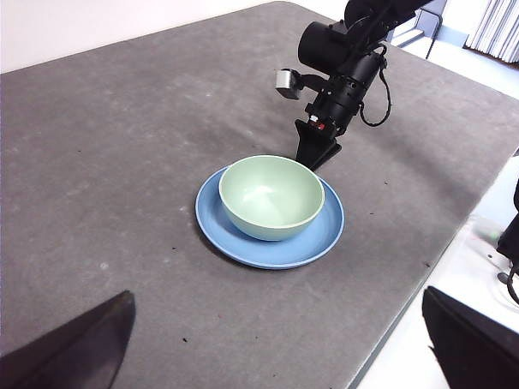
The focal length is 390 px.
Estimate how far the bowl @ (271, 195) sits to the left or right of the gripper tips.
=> Left by 14 millimetres.
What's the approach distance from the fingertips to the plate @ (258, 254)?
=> 332 millimetres.
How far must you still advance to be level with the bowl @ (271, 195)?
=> 429 millimetres.
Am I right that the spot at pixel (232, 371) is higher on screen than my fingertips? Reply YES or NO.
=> NO.
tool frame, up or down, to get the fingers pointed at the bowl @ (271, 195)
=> Down.
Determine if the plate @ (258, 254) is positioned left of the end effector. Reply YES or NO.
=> YES.
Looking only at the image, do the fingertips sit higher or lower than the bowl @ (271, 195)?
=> Lower.
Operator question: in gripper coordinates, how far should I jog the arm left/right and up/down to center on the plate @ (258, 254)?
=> Left by 29 millimetres, then down by 157 millimetres.
